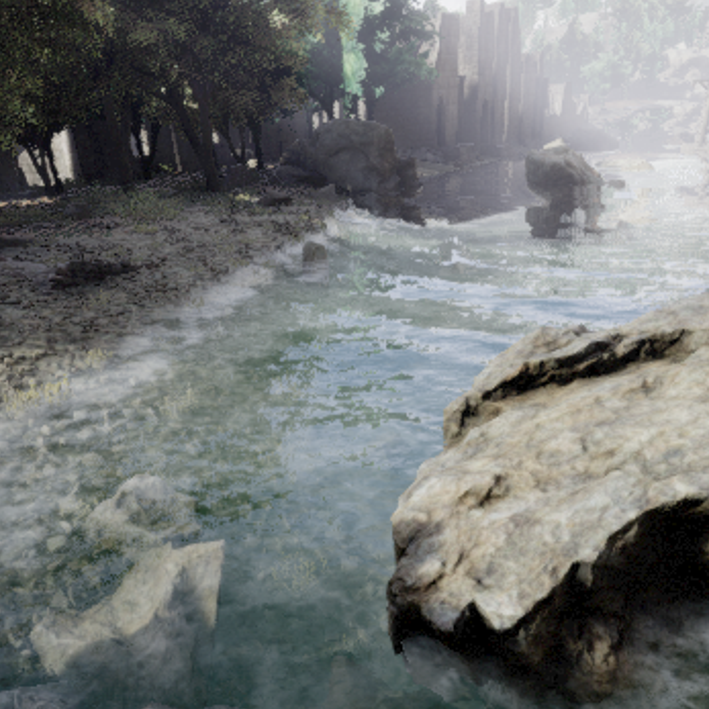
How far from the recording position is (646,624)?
344 cm

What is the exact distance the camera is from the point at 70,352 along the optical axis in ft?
28.4

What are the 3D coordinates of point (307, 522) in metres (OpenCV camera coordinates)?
(-0.47, 1.67, 6.24)

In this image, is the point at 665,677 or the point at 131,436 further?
the point at 131,436

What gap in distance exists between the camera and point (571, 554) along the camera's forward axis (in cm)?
321

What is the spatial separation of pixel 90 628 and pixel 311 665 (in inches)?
64.8

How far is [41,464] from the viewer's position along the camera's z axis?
6188mm

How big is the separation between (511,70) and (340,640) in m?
75.9

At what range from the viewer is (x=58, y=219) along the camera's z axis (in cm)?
1695

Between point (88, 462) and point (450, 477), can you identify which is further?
point (88, 462)

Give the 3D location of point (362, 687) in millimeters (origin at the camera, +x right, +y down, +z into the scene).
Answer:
(52, 2192, 4062)

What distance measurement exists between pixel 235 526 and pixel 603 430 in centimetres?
347

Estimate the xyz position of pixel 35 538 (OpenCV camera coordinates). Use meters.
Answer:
(-2.74, 1.58, 5.24)

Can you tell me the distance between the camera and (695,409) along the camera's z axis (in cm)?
391

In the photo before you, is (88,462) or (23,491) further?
(88,462)

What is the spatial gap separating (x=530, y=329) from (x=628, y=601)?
9.95 m

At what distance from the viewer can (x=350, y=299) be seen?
543 inches

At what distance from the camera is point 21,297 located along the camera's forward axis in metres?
10.3

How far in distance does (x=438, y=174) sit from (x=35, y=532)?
4628 cm

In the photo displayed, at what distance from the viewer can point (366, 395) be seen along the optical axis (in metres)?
9.25

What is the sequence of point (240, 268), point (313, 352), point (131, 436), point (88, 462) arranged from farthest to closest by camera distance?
point (240, 268) → point (313, 352) → point (131, 436) → point (88, 462)

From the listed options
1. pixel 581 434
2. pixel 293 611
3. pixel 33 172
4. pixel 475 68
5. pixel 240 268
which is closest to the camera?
pixel 581 434

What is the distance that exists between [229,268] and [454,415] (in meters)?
9.89
